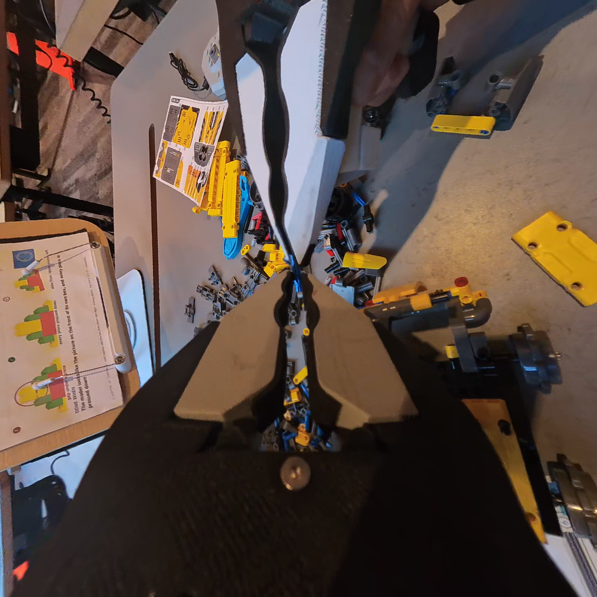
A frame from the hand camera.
point (502, 103) distance to camera = 15.6 centimetres
nearer to lens (point (524, 347) / point (421, 172)) = Point (524, 347)
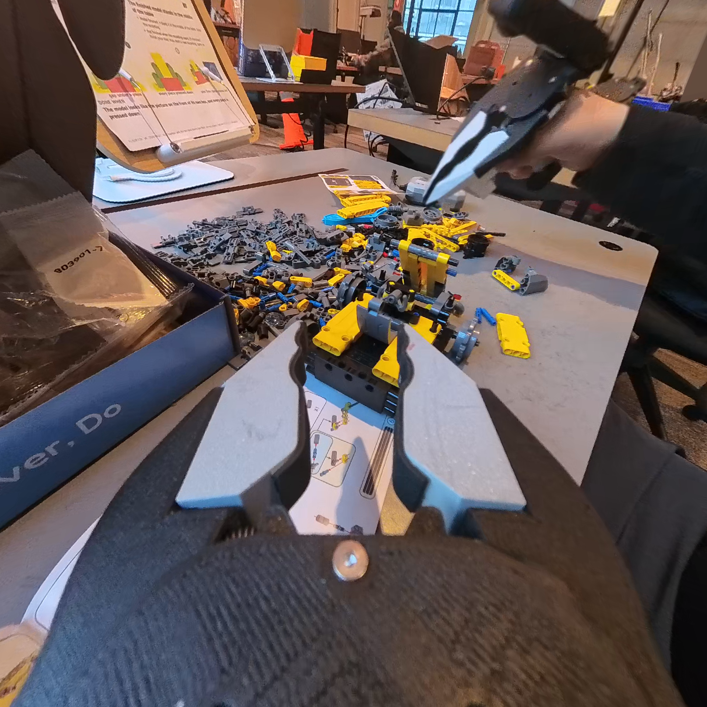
point (510, 346) distance to camera = 27.1 centimetres
nearer to lens (point (147, 304) / point (496, 112)) = Point (147, 304)
